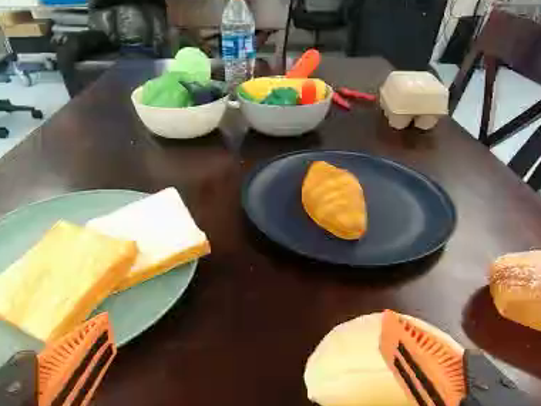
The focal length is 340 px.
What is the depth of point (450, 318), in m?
0.302
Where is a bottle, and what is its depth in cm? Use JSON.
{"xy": [237, 39], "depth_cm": 61.8}
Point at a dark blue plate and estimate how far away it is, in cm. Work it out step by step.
Pixel: (432, 228)
Endpoints: (242, 198), (456, 221)
Apparent size = √((456 − 242)² + (221 − 198)²) = 215 px
Actual size ≈ 24.9 cm
Depth = focal length × actual size ÷ apparent size = 340 × 24.9 ÷ 215 = 39.4 cm
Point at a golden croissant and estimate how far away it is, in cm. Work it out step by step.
Pixel: (332, 201)
Endpoints: (301, 200), (365, 200)
Apparent size = 365 − 301 = 64 px
Actual size ≈ 7.4 cm
Depth = focal length × actual size ÷ apparent size = 340 × 7.4 ÷ 64 = 39.3 cm
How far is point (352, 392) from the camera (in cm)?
21.0
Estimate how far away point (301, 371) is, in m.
0.264
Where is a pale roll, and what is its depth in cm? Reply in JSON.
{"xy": [348, 373], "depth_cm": 21.2}
